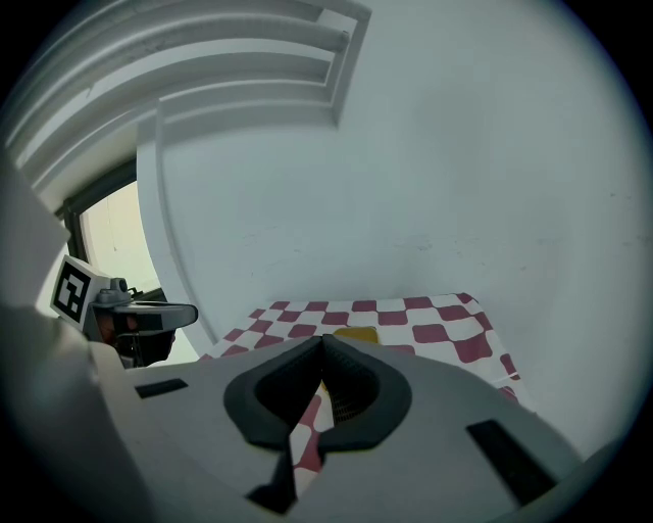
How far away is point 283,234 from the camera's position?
2.316 ft

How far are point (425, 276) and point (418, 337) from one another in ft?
1.051

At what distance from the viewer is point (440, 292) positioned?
50.3cm

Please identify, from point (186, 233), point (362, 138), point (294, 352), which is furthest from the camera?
point (362, 138)

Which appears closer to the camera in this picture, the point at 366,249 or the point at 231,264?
the point at 231,264

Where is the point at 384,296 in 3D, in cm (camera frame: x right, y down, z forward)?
(30.4, 19.5, 76.5)

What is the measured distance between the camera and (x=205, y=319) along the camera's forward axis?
585 millimetres

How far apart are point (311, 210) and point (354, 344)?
725mm

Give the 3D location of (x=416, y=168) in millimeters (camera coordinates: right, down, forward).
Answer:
(322, -324, 454)

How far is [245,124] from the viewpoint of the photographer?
546mm

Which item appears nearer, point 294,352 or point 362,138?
point 294,352

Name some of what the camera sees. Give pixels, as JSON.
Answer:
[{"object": "container", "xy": [357, 334]}]

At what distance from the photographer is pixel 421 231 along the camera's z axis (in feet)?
1.720

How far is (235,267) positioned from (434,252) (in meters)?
0.815

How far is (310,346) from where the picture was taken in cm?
8.8

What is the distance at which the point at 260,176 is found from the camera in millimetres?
623

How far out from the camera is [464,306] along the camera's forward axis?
13.59 inches

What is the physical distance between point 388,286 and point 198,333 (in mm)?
939
